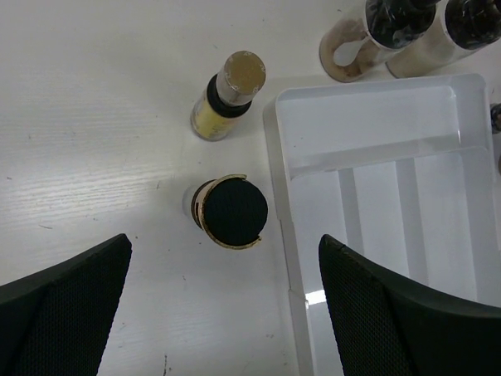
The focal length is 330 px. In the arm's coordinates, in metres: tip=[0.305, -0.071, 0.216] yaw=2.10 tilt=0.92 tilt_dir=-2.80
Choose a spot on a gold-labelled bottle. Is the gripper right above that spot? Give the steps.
Gold-labelled bottle: pixel (227, 97)
Spot straight below the gripper: (210, 233)
Gap right in the picture ≈ 0.016 m
Gap up in the picture ≈ 0.089 m
Picture right, in the arm's axes = (cos(yaw), sin(yaw)) = (cos(2.10), sin(2.10)) = (-0.505, 0.863)
Picture up, in the arm's axes = (-sin(yaw), cos(yaw)) = (-0.863, -0.505)
Move = gap right × picture right + gap up × picture up = 0.016 × (-0.505, 0.863) + 0.089 × (-0.863, -0.505) = (-0.085, -0.031) m
Goal = tip + move = (0.305, -0.071) + (-0.085, -0.031) = (0.220, -0.102) m
Length of the move = √((-0.085)² + (-0.031)²) = 0.090 m
Lined up (within 0.02 m)? 0.090 ≥ 0.02, so no
